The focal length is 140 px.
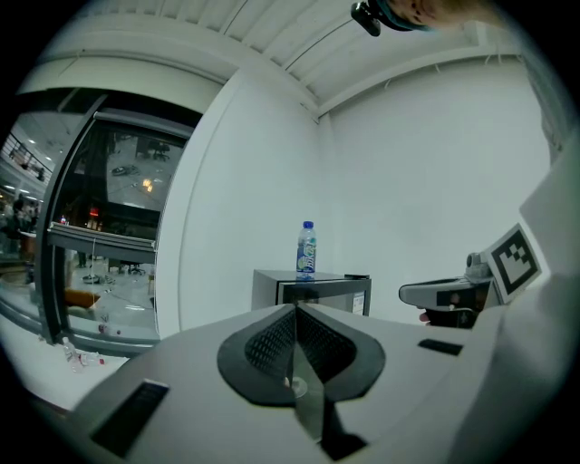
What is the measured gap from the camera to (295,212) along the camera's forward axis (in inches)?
36.51

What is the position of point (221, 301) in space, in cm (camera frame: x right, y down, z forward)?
(-33.4, 32.4, 56.1)

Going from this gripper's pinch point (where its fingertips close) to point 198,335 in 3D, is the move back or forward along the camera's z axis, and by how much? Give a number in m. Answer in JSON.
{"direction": "back", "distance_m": 0.052}

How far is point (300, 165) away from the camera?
1.02 m

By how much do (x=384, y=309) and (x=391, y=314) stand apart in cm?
5.3

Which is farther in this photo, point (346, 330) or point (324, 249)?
point (324, 249)

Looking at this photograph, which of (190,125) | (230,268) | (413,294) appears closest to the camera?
(413,294)

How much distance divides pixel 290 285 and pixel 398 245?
0.75m

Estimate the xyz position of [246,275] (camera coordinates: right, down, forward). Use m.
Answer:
(-0.233, 0.217, 0.660)

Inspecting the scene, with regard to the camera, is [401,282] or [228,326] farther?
[401,282]

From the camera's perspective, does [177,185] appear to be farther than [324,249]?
No

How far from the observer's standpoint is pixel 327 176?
1.15m

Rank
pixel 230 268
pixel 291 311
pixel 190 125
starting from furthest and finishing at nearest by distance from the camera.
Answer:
pixel 190 125
pixel 230 268
pixel 291 311

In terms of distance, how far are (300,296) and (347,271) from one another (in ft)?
2.27

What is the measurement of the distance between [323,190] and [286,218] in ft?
1.63

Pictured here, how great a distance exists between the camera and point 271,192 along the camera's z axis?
81.8cm

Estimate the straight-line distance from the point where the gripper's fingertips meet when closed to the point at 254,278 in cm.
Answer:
60.4

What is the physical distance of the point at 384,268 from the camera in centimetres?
75.4

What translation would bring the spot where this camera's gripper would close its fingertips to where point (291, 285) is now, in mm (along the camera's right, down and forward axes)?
(-12, 90, 249)

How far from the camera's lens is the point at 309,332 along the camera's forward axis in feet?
0.29

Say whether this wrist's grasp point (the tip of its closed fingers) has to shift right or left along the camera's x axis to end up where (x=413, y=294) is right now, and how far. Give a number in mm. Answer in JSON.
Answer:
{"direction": "right", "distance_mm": 151}

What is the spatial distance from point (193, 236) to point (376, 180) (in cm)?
116.8

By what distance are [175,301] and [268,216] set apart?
62.6 centimetres

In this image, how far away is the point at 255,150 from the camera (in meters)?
0.77

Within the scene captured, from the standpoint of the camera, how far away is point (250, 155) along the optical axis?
74.7 centimetres

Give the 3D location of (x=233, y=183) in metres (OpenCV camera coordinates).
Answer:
(-0.314, -0.260, 0.668)

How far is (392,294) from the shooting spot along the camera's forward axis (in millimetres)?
685
